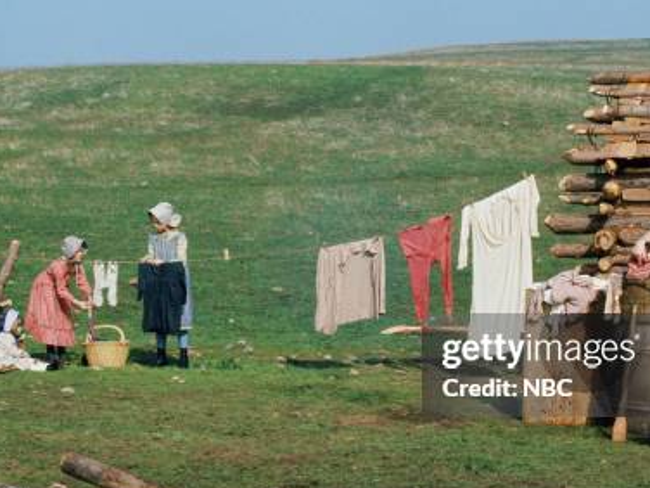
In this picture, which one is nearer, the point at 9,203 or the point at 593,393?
the point at 593,393

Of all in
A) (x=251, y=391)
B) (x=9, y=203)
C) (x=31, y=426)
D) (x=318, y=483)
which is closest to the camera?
(x=318, y=483)

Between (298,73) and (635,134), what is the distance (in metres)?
43.0

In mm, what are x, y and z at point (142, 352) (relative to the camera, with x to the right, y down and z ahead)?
(-2485, 1472, 23265)

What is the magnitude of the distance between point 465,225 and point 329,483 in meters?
8.53

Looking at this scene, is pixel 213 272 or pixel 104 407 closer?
pixel 104 407

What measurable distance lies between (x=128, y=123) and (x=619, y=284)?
120 ft

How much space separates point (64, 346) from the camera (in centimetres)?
2080

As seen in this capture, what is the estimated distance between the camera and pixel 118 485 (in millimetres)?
12224

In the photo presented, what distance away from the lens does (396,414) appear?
1717cm

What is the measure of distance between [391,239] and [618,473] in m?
20.0

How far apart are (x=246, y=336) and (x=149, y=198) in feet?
47.5

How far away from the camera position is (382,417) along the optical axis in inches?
665

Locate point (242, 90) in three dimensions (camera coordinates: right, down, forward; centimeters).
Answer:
(-281, -524, 5852)

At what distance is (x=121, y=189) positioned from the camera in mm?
41102

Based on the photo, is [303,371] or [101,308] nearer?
[303,371]

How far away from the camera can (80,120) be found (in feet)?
172

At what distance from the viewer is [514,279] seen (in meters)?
21.6

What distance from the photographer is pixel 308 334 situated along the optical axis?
85.4 feet

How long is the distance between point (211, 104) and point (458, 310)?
2760 cm

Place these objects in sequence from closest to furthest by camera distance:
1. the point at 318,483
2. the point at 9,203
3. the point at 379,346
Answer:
the point at 318,483 < the point at 379,346 < the point at 9,203

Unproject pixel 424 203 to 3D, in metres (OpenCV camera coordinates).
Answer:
(2.24, -0.92, 38.47)

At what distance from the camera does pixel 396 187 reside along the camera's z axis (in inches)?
1604
